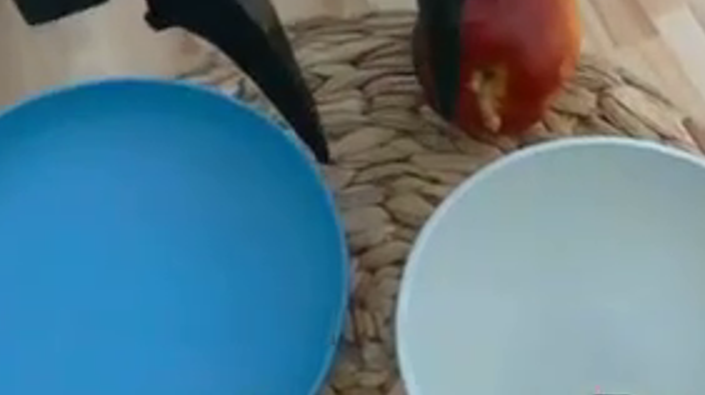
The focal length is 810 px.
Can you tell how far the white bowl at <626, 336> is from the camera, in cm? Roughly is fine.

31 cm.

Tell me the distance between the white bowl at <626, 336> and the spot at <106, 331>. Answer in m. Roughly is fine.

0.21 m.

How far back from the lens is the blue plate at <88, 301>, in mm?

341 mm.

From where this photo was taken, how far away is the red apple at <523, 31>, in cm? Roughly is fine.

33 cm.

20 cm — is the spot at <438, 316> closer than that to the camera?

No.

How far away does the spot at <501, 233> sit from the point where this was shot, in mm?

299 mm.

